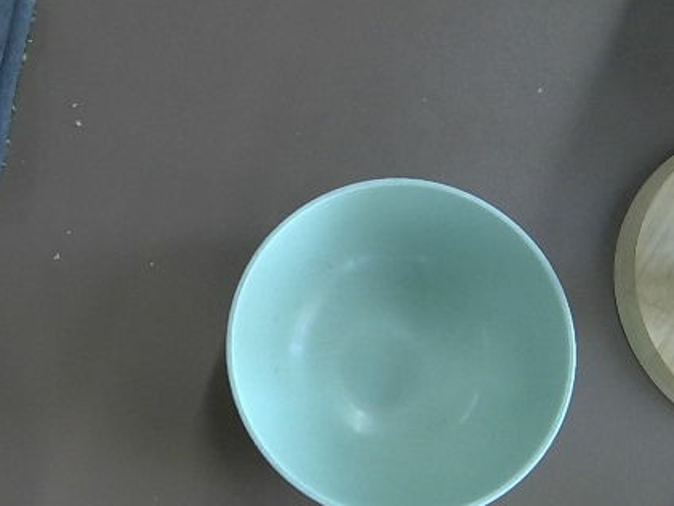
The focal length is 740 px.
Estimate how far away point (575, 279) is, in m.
0.34
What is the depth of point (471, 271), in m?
0.31
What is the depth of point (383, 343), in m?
0.34
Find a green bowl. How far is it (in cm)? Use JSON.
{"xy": [401, 353], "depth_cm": 33.5}
